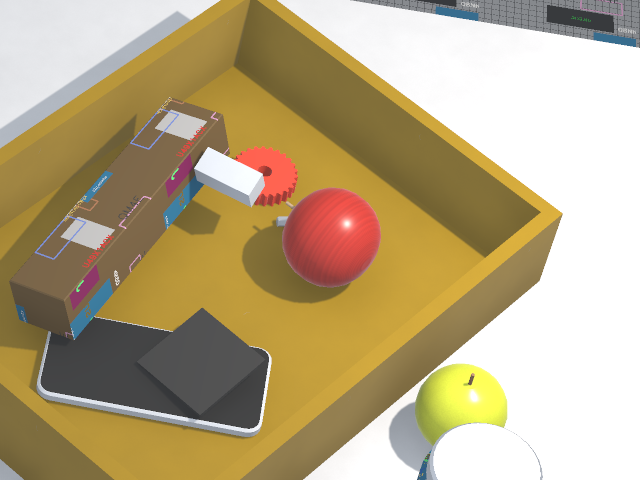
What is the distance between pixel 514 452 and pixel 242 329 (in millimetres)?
258

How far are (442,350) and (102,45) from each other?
0.372 metres

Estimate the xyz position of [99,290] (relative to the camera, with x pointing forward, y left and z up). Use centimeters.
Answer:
(189.0, 15.0, -3.4)

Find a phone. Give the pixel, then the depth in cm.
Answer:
(130, 389), 186.9 cm

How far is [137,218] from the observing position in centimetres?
190.6

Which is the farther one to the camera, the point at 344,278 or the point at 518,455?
the point at 344,278

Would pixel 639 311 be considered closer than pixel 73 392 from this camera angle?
No

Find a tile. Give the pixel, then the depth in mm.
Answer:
[201, 362], 1880 mm

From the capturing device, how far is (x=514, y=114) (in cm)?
211.2

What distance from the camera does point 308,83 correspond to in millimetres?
2050

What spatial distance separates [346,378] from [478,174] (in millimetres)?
225

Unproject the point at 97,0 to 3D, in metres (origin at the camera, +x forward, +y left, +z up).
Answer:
(2.119, 0.170, 0.183)

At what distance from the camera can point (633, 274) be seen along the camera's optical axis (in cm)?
202.6

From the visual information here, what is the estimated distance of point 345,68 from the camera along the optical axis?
6.601ft

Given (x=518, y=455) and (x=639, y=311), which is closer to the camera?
(x=518, y=455)

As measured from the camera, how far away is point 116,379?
6.143 ft

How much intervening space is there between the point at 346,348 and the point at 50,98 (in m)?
0.304

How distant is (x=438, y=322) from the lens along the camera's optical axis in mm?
1879

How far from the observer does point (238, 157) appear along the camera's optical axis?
2.018 m
